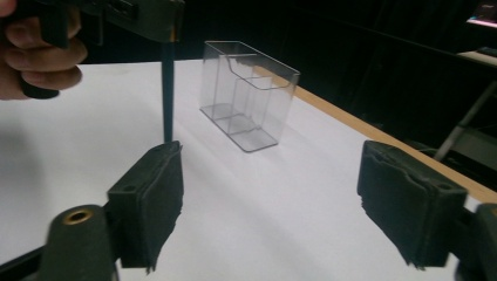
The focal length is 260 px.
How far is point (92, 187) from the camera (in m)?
0.229
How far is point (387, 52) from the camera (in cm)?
142.6
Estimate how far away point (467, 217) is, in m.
0.065
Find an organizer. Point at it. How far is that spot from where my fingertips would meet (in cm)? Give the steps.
Where the fingertips would meet: pixel (268, 155), depth ≈ 11.2 cm
Organizer: pixel (240, 114), depth ≈ 30.4 cm
Ahead = object depth − fingertip depth = 30.4 − 11.2 = 19.2 cm
Right of the fingertips ≈ -1.7 cm
Down from the fingertips ≈ -3.8 cm
Straight-line distance = √(ahead² + right² + down²) = √(19.2² + (-1.7)² + (-3.8)²) = 19.6 cm
